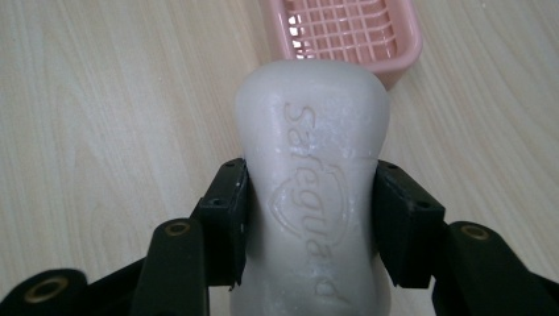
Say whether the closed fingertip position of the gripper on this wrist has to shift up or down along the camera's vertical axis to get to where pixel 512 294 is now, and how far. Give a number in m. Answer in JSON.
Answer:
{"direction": "down", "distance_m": 0.016}

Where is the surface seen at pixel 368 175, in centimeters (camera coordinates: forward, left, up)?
(8.0, -2.5, -0.5)

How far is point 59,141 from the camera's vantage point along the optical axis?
178 millimetres

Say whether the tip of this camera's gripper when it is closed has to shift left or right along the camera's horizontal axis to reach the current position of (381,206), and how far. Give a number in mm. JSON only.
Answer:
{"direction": "right", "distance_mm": 20}

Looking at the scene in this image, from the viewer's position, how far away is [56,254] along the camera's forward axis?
0.17m

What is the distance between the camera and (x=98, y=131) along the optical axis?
7.11 inches

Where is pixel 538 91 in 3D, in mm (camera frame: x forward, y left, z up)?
(203, -185, 47)

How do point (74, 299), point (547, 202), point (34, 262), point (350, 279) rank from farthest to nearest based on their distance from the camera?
point (547, 202) → point (34, 262) → point (350, 279) → point (74, 299)

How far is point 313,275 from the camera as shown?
0.230 ft

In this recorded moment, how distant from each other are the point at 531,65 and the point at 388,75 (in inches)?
4.97

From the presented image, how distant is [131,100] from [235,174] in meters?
0.14

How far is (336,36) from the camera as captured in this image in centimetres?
18.6

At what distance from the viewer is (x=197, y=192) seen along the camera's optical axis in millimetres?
178

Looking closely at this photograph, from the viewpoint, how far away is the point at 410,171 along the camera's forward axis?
0.617 feet

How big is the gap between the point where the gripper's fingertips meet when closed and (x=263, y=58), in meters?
0.11

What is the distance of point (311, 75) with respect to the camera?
7.8 centimetres

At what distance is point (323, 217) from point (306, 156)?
1.6 cm

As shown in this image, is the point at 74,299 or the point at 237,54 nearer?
the point at 74,299

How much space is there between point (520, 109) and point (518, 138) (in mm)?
21

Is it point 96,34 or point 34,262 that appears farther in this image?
point 96,34

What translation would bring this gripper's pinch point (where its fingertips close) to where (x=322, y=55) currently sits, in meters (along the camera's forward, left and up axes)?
(0.067, -0.018, 0.071)

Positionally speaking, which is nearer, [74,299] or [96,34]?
[74,299]

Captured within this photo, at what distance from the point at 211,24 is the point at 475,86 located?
0.19 metres

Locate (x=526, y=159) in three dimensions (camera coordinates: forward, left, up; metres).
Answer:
(0.194, -0.169, -0.002)

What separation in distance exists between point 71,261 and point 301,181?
0.548ft

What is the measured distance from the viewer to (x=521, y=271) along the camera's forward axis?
53 millimetres

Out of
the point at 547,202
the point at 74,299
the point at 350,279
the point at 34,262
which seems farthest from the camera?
the point at 547,202
